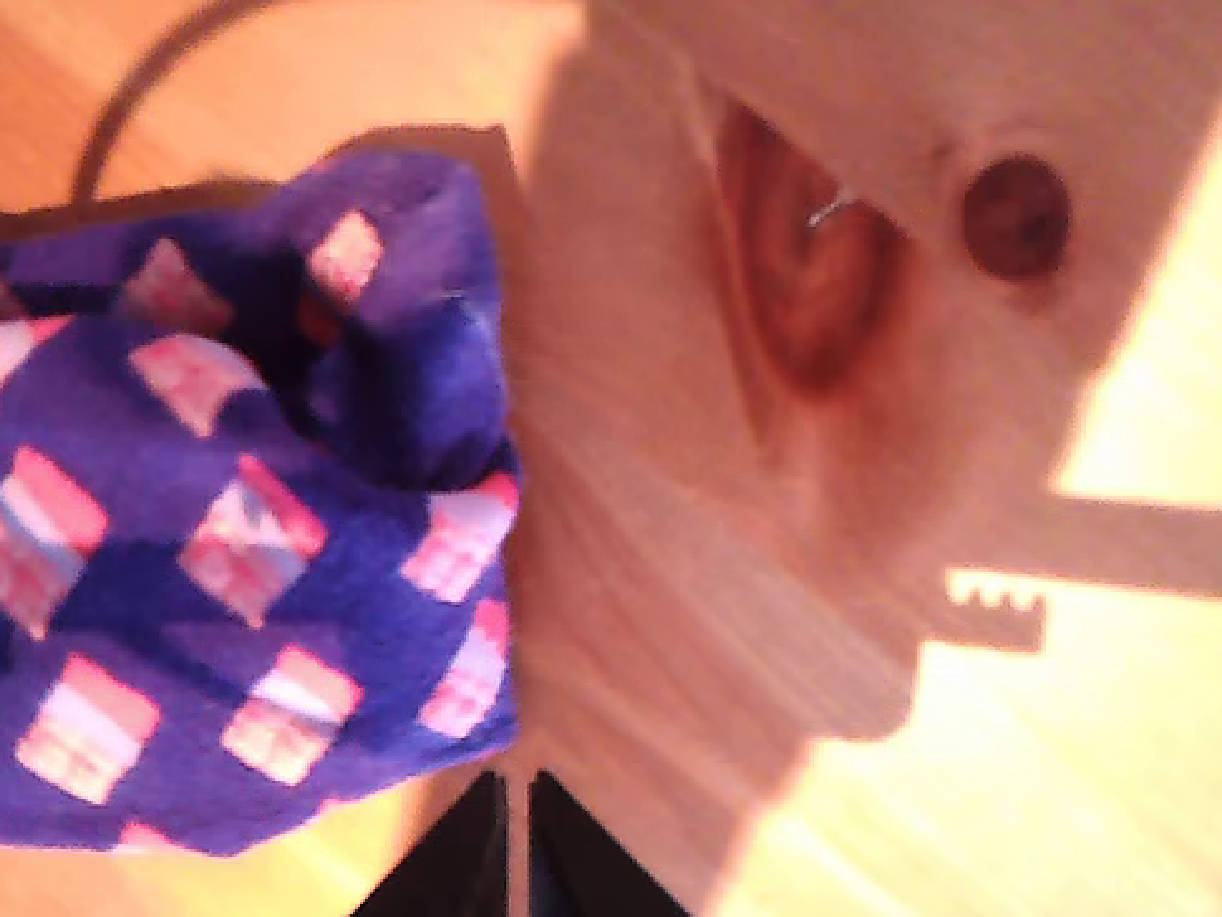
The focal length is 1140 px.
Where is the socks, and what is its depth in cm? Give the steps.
Pixel: (107, 588)
Opposite edges: (98, 227), (98, 847)
Size in pixels = 847 - 227 = 620 px
Actual size ≈ 9.0 cm
Depth = focal length × actual size / size in pixels = 1140 × 9.0 / 620 = 16.5 cm
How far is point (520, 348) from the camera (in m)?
0.173
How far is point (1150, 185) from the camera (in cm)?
14.5
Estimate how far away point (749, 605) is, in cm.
17.6
